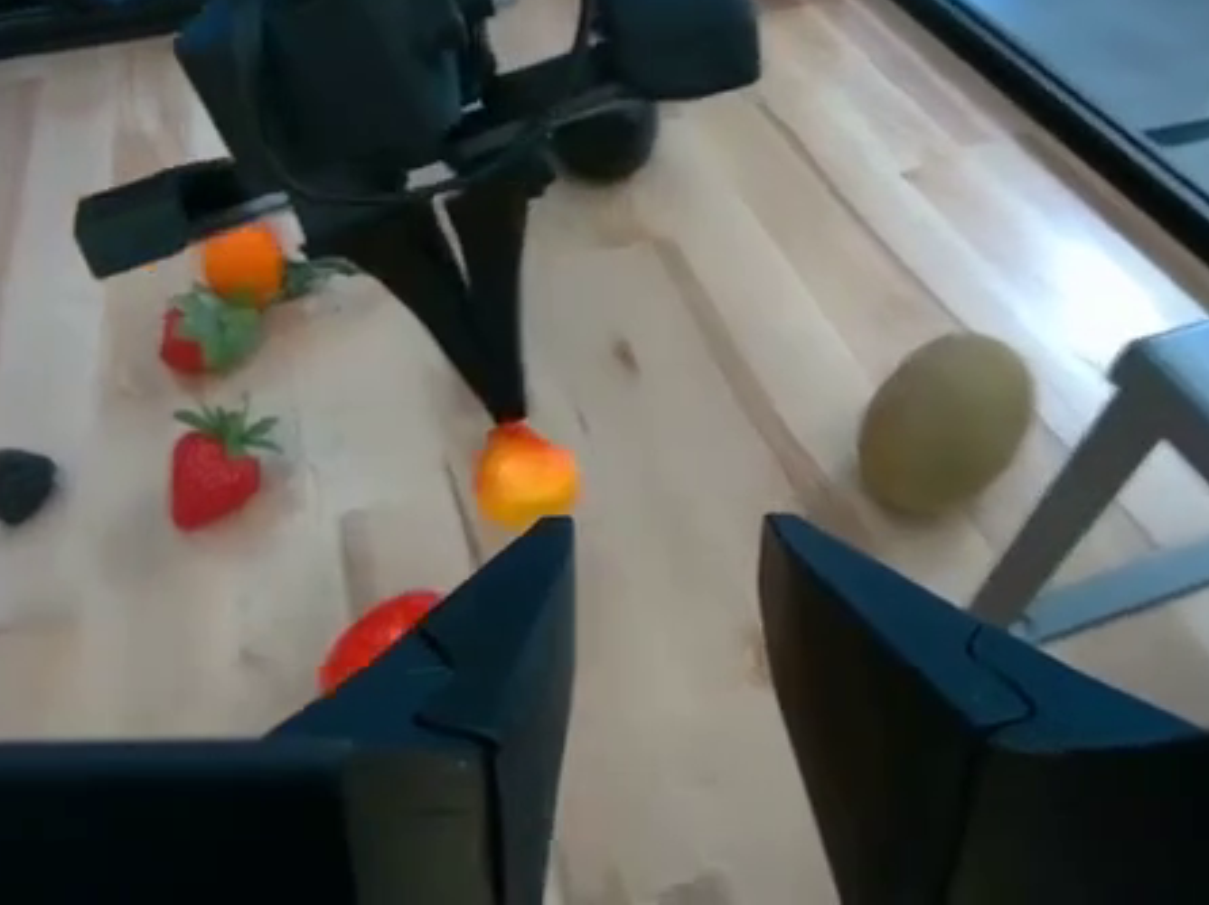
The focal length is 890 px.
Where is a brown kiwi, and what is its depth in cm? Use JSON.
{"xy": [952, 405], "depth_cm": 29.8}
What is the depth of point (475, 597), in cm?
8.2
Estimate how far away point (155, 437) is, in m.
0.348
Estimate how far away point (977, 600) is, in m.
0.275
